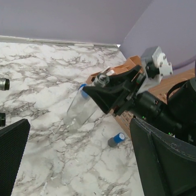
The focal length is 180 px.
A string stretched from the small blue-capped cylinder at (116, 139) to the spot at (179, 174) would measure 52.7cm.
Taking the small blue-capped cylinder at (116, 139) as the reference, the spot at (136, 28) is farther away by 40.3cm.
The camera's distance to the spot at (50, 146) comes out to 51.3cm.
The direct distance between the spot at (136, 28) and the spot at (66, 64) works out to 49.0cm.
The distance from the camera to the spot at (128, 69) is 85.9cm.
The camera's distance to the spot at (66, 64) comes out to 75.2cm.
